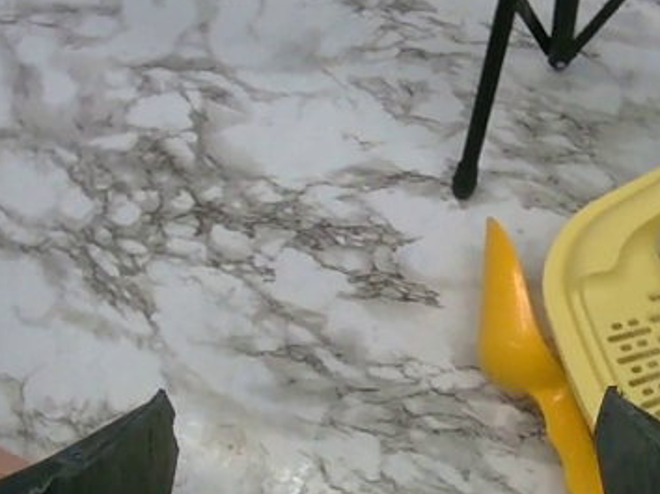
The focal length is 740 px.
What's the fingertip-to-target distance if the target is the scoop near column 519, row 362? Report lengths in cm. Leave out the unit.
29.6

